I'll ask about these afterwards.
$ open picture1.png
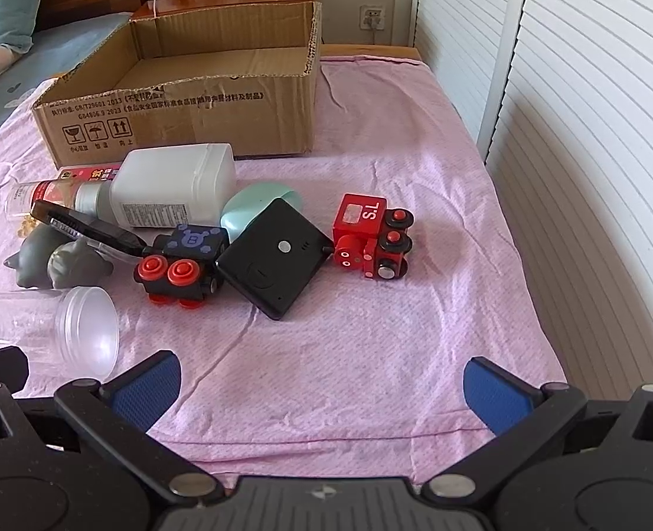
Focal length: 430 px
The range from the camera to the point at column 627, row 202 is 386 mm.
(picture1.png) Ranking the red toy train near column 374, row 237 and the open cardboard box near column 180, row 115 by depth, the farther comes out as the open cardboard box.
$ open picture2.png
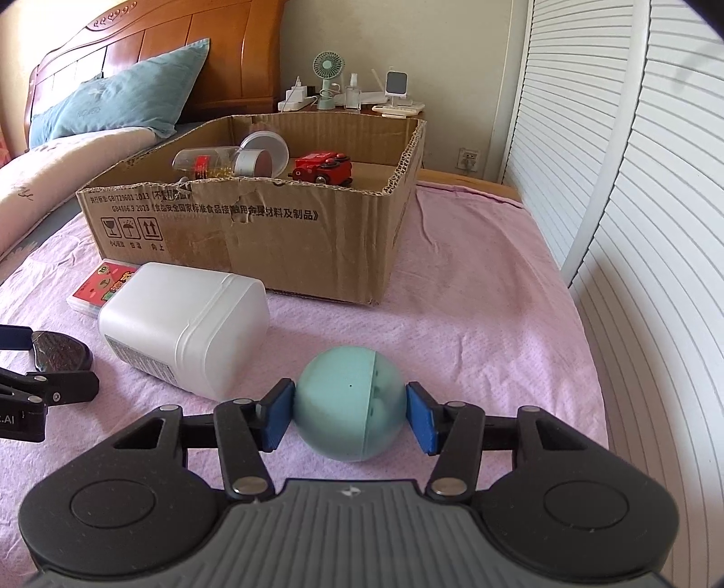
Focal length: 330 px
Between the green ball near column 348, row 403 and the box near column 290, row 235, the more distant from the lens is the box.
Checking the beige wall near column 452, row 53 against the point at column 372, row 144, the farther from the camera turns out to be the beige wall near column 452, row 53.
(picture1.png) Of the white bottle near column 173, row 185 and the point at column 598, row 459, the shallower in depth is the point at column 598, row 459.
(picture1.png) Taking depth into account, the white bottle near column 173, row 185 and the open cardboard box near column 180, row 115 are 78 mm apart.
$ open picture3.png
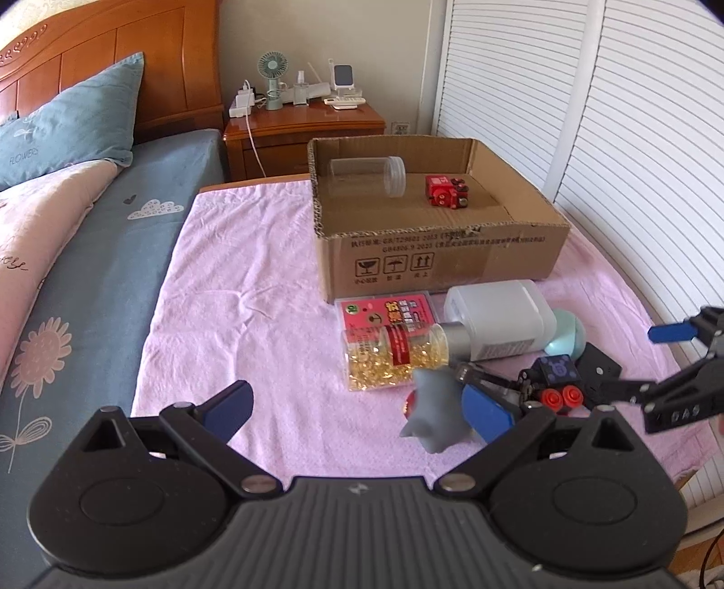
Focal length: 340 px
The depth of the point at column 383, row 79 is 1126 mm.
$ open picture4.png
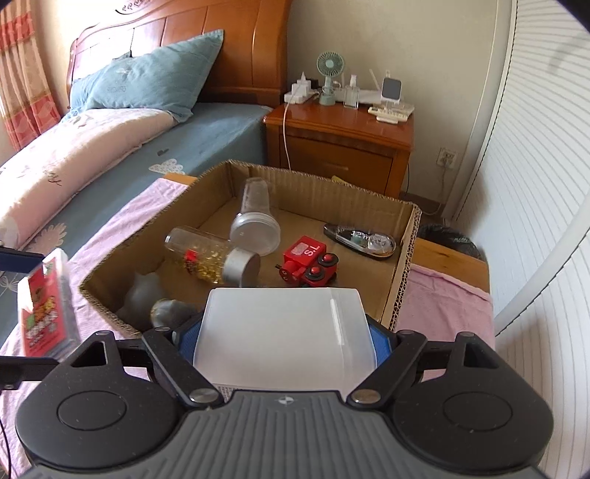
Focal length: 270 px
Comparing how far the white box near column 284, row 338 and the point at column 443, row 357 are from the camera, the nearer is the point at column 443, row 357.
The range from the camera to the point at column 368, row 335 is 106 mm.
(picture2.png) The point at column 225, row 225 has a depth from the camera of 184 mm.
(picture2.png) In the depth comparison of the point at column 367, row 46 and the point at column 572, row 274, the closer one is the point at column 572, row 274.
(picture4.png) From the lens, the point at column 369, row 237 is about 304 mm away.
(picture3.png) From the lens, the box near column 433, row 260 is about 284 mm away.
